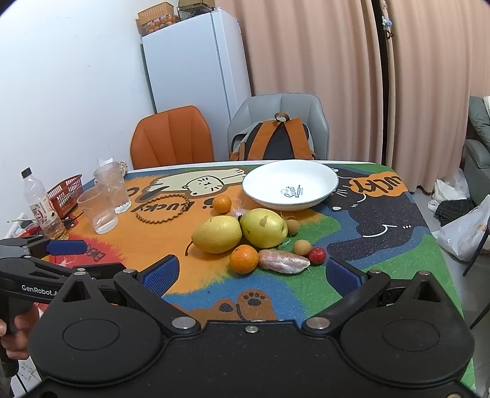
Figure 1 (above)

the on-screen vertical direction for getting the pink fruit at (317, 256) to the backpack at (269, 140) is up
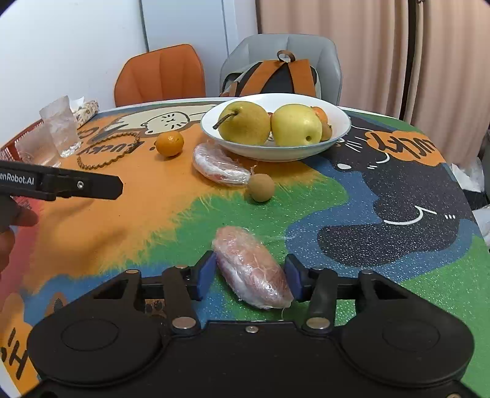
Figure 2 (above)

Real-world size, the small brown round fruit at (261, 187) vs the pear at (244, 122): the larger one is the pear.
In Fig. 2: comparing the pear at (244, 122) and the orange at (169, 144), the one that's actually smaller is the orange.
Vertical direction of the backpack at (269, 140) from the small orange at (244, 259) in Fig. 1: up
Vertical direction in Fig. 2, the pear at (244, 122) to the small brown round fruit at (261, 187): down.
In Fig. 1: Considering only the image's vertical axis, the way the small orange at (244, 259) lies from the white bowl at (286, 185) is down.
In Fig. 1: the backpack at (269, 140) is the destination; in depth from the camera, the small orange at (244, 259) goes farther
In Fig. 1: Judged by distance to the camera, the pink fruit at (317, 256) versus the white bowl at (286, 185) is closer.
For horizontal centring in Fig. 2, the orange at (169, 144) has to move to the right.
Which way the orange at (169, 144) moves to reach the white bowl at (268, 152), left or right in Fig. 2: right.
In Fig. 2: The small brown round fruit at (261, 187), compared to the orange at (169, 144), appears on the right side in the image.
